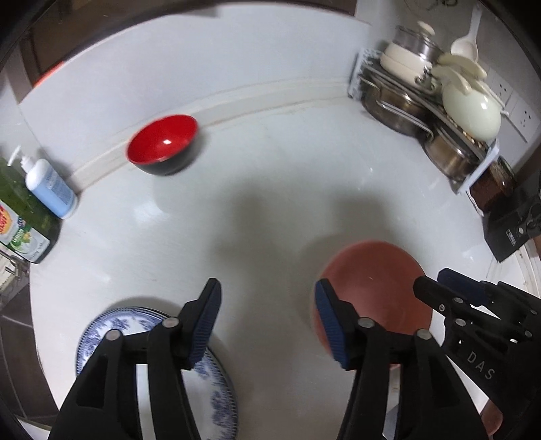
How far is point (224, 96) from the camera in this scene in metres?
0.34

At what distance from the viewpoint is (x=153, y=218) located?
0.883 ft

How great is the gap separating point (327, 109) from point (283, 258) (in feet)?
1.27

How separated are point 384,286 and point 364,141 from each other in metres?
0.32

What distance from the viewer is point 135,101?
252mm

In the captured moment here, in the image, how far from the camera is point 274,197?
0.29 meters

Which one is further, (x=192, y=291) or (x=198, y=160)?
(x=198, y=160)

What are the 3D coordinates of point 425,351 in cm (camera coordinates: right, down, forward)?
(5.9, 4.6, 5.1)

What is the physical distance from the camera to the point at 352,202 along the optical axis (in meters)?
0.30

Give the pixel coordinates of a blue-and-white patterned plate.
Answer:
[111, 325]

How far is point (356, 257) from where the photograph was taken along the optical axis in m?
0.19

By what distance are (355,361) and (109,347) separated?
3.70 inches

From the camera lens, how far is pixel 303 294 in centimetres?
23.1

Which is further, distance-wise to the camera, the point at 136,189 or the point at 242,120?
the point at 242,120

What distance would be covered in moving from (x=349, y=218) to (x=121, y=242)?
13.14 inches

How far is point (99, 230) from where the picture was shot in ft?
0.84

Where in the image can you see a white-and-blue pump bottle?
[50, 189]

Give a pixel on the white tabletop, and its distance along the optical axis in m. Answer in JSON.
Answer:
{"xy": [270, 210], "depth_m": 0.282}

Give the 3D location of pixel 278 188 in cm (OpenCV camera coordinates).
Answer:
(1.6, -6.0, 30.1)
